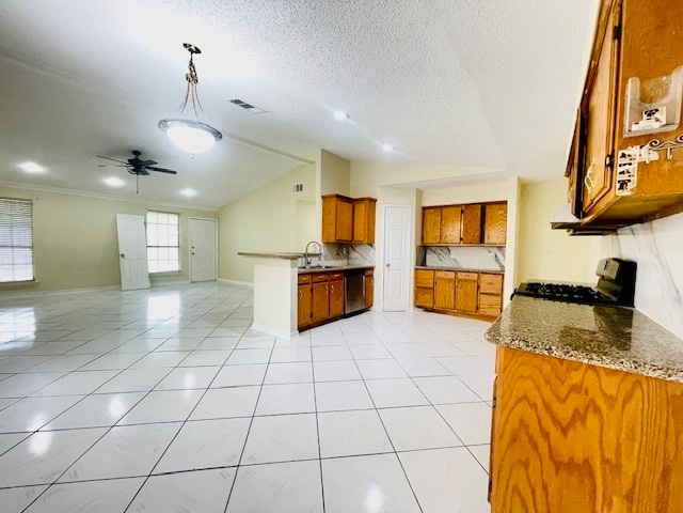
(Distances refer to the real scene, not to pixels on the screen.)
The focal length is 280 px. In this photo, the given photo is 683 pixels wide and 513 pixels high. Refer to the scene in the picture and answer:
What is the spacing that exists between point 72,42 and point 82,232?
19.2ft

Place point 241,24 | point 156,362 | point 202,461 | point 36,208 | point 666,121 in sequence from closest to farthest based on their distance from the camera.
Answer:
point 666,121 → point 202,461 → point 241,24 → point 156,362 → point 36,208

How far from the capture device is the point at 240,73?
2.43m

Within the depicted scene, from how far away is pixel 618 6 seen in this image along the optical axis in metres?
0.87

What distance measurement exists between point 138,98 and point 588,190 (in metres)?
4.46

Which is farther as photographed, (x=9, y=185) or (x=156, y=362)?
(x=9, y=185)

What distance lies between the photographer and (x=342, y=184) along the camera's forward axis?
5172 millimetres

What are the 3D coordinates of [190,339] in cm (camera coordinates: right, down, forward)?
(-191, 105, 350)

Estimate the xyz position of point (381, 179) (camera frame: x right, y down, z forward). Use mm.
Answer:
(725, -1403, 5004)

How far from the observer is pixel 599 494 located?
834mm

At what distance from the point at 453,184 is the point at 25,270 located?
890cm

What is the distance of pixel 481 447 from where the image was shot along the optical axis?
1.66m

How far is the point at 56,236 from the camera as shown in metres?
6.20

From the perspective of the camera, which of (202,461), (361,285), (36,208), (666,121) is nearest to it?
(666,121)

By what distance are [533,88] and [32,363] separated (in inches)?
193

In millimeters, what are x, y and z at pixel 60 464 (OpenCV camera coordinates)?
(-1513, 1117, 1485)

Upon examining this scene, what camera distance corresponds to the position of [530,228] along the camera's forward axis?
4.65 m

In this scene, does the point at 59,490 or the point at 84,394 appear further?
the point at 84,394

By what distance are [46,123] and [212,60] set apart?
3.72 m

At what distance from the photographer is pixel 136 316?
14.9ft

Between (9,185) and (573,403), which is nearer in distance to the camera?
(573,403)

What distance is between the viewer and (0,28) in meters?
2.24

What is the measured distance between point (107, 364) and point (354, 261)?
12.6 feet
